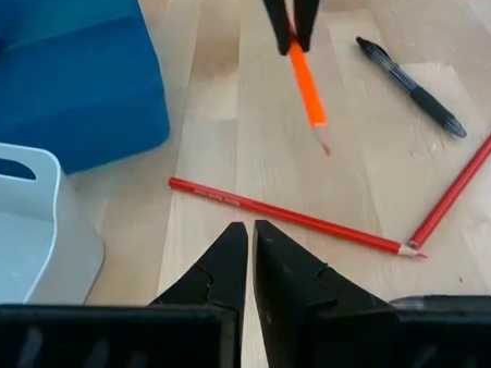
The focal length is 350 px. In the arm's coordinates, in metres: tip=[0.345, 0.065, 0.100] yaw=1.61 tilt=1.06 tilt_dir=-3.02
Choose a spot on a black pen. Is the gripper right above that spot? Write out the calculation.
Black pen: pixel (430, 106)
Where the gripper would land: (264, 339)
Error right in the picture ≈ 0.142 m
Error up in the picture ≈ 0.161 m
Picture right, in the arm's axes = (cos(yaw), sin(yaw)) = (cos(1.61), sin(1.61)) = (-0.039, 0.999)
Picture up, in the arm's axes = (-sin(yaw), cos(yaw)) = (-0.999, -0.039)
Move = error right * picture right + error up * picture up = 0.142 * (-0.039, 0.999) + 0.161 * (-0.999, -0.039) = (-0.166, 0.136) m
Goal = tip + move = (0.345, 0.065) + (-0.166, 0.136) = (0.179, 0.201) m
Distance to move = sqrt((-0.166)^2 + 0.136^2) = 0.215 m
Lined up (within 0.02 m)? 0.215 >= 0.02, so no
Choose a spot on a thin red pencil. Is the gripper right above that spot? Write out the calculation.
Thin red pencil: pixel (436, 216)
Where the gripper would land: (264, 339)
Error right in the picture ≈ 0.113 m
Error up in the picture ≈ 0.066 m
Picture right, in the arm's axes = (cos(yaw), sin(yaw)) = (cos(1.61), sin(1.61)) = (-0.039, 0.999)
Picture up, in the arm's axes = (-sin(yaw), cos(yaw)) = (-0.999, -0.039)
Move = error right * picture right + error up * picture up = 0.113 * (-0.039, 0.999) + 0.066 * (-0.999, -0.039) = (-0.070, 0.110) m
Goal = tip + move = (0.345, 0.065) + (-0.070, 0.110) = (0.275, 0.175) m
Distance to move = sqrt((-0.070)^2 + 0.110^2) = 0.130 m
Lined up (within 0.02 m)? 0.130 >= 0.02, so no
